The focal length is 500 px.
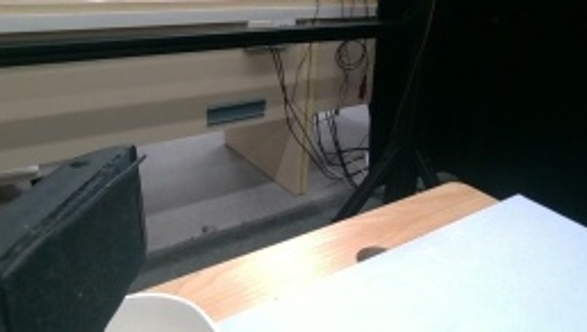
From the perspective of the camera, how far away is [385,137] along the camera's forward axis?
5.358 ft

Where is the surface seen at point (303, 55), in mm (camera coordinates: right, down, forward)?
(37, -378, 1667)

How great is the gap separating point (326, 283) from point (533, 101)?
44.79 inches

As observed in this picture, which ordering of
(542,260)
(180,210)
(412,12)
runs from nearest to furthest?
(542,260)
(412,12)
(180,210)

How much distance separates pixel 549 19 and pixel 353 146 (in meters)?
0.985

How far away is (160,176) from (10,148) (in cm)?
71.0

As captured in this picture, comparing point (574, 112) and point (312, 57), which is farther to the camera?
point (312, 57)

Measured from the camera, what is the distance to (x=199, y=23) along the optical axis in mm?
1383

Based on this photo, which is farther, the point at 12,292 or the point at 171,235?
the point at 171,235

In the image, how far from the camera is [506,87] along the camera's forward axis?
4.718 feet

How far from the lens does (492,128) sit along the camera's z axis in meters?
1.511

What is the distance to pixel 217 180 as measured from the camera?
76.85 inches

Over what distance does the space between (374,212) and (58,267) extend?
603mm

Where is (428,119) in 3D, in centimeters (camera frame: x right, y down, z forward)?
(44.5, -15.4, 158.8)

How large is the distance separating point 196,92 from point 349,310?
1161mm

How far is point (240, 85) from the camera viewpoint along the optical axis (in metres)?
1.581

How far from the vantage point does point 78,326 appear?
0.076 meters

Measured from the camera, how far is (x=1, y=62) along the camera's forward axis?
2.960 ft

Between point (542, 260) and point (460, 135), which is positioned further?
point (460, 135)

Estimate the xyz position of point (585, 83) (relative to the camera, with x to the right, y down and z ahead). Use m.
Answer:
(0.761, -0.215, 1.223)

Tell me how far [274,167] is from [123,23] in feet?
2.847

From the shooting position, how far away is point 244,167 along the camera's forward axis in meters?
2.070

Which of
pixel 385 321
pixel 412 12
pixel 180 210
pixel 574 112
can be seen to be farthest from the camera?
pixel 180 210
